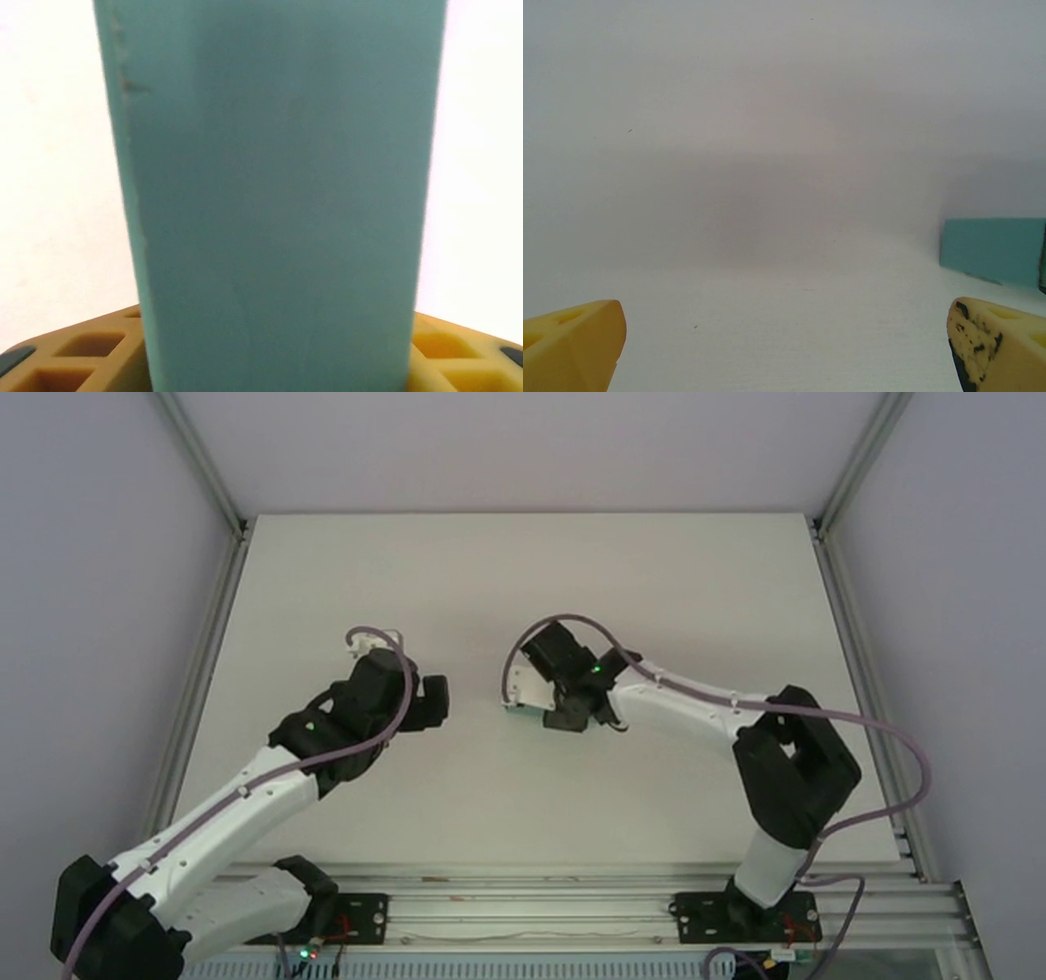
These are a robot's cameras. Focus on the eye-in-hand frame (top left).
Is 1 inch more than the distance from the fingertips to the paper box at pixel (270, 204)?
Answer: no
